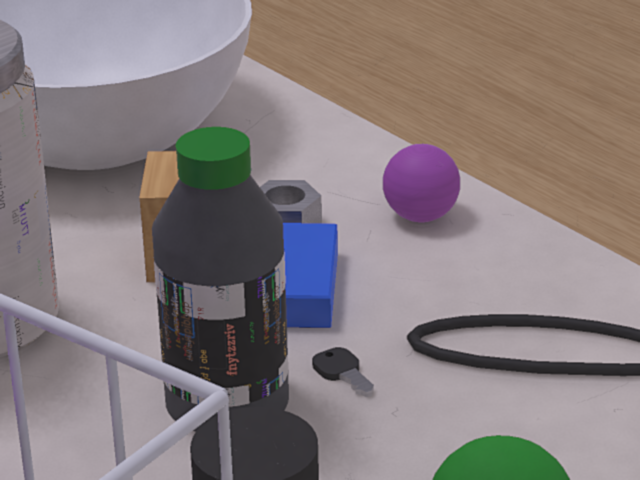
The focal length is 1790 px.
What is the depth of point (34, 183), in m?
0.79
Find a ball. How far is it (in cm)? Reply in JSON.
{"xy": [421, 183], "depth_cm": 88.9}
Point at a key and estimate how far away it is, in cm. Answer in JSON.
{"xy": [342, 369], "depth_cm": 79.5}
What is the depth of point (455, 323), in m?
0.82
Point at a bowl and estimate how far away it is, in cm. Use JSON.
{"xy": [125, 52], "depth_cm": 104.8}
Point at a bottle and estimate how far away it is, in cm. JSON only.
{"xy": [221, 276], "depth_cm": 72.1}
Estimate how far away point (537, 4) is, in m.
2.74
